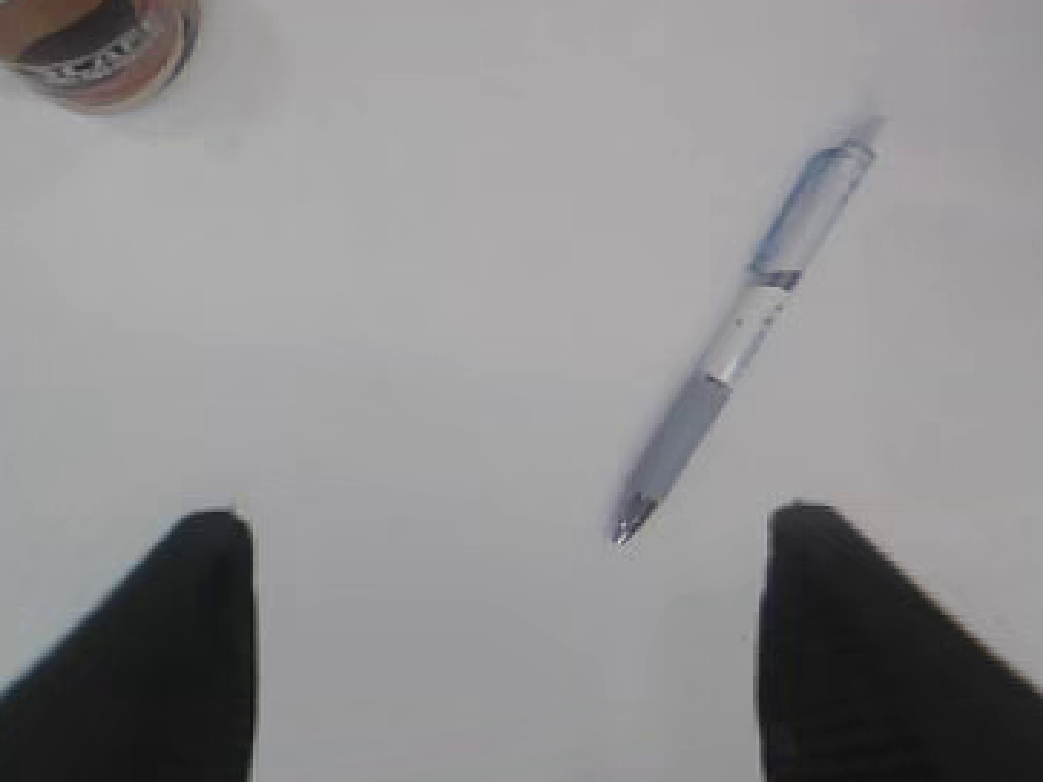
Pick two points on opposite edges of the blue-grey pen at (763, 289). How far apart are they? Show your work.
Physical span ≈ 13.8 cm
Edges: (613, 536), (855, 138)
Apparent span = √((855 − 613)² + (536 − 138)²) = 466 px
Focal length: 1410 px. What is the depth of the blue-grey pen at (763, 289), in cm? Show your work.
Distance = focal length × physical span / apparent span = 1410 × 13.8 / 466 = 41.8 cm
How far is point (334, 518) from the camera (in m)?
0.416
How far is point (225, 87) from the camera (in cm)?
42.7
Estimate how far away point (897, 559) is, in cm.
41.9
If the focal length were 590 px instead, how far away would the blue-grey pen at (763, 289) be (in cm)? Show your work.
Distance = focal length × physical span / apparent span = 590 × 13.8 / 466 = 17.5 cm
